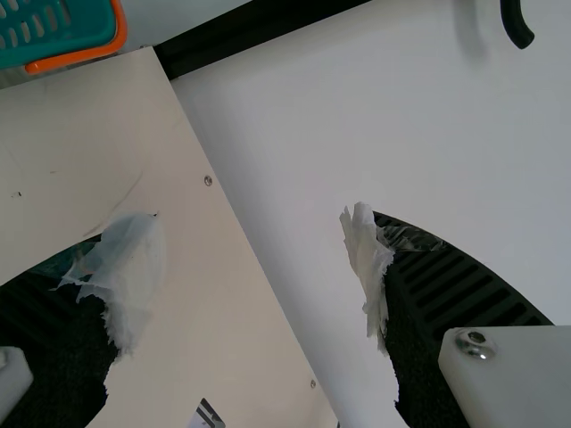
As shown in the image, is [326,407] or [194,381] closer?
[194,381]

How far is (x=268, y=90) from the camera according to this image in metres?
0.389

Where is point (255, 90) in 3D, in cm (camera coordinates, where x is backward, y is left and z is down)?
(-39.3, 3.4, -13.4)

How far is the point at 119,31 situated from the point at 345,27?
0.201m

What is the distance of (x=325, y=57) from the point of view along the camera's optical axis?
352 mm

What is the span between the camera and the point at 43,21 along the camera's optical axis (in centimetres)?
26.0

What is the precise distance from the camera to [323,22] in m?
0.334

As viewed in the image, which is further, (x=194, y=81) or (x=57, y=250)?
(x=194, y=81)

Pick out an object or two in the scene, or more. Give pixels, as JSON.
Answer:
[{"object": "teal slotted basket", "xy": [53, 41]}]

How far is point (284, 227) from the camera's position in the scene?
496 mm

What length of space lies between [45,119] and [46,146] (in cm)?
2.1

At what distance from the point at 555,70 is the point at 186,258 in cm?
39.8

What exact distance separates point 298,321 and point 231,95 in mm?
392

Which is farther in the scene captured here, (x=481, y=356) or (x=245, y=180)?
(x=245, y=180)

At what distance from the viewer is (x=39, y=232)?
25.3 cm

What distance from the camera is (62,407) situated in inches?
2.87

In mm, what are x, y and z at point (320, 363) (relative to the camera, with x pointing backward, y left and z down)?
(-650, -66, 290)

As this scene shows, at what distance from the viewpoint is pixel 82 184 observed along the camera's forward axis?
28.3 cm
